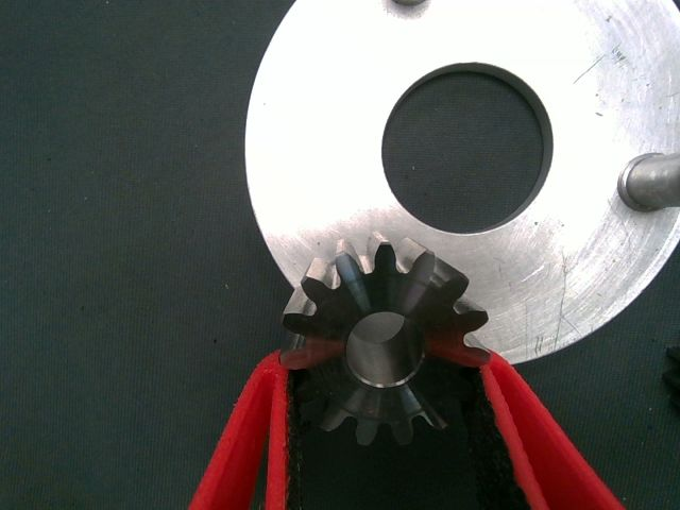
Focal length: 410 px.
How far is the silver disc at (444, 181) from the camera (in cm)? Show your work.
True size ≈ 11.7 cm
Endpoints: (248, 181), (616, 181)
Size in the image = 616 - 248 = 368 px
Depth = focal length × true size / size in the image = 410 × 11.7 / 368 = 13.0 cm
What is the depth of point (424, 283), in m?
0.078
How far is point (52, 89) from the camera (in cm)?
14.3
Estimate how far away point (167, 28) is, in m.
0.137
